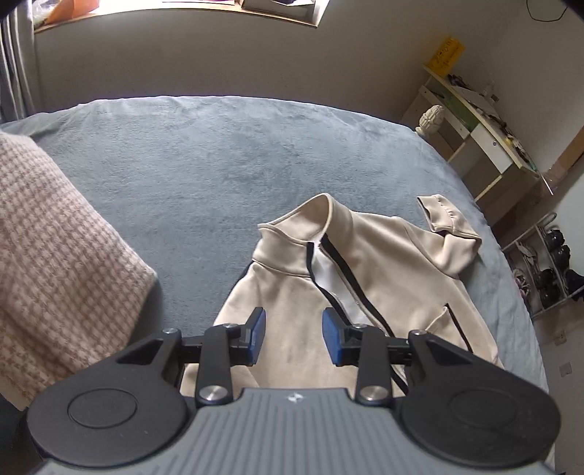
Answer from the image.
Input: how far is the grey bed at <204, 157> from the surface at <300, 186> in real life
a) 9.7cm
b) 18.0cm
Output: b) 18.0cm
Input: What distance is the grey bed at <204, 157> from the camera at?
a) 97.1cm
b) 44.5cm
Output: b) 44.5cm
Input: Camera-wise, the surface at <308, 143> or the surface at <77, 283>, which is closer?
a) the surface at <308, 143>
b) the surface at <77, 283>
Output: b) the surface at <77, 283>
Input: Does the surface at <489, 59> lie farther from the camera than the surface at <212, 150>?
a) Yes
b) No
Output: a) Yes
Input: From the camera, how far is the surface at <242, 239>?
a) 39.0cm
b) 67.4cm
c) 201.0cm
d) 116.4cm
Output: a) 39.0cm
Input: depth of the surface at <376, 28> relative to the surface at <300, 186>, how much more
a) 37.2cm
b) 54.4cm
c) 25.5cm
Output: b) 54.4cm
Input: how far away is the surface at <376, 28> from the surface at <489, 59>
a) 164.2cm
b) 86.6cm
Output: b) 86.6cm
